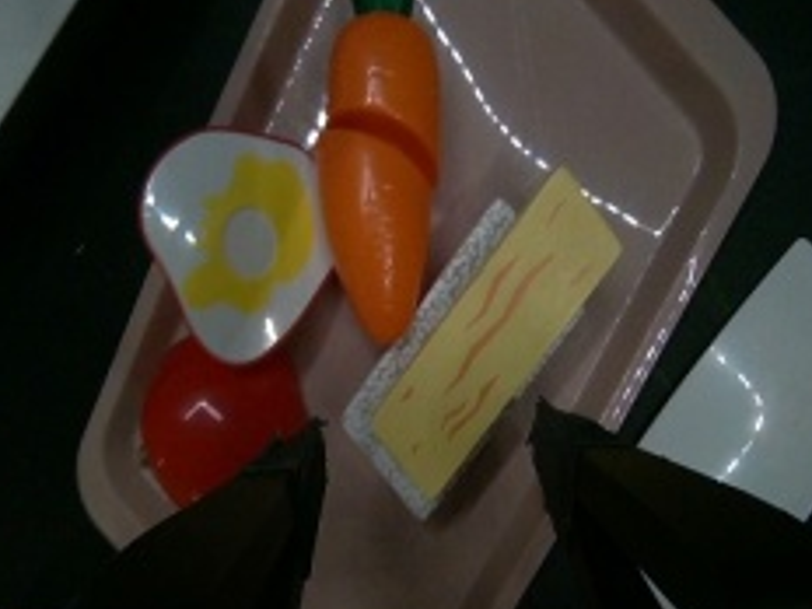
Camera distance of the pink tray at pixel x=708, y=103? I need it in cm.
16.8 cm
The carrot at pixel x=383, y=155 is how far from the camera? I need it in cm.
14.7 cm
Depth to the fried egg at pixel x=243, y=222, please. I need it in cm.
16.0 cm
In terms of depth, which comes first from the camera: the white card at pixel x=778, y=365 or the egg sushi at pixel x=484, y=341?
The egg sushi
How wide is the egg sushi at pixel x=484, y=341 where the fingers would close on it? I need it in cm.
3.4 cm
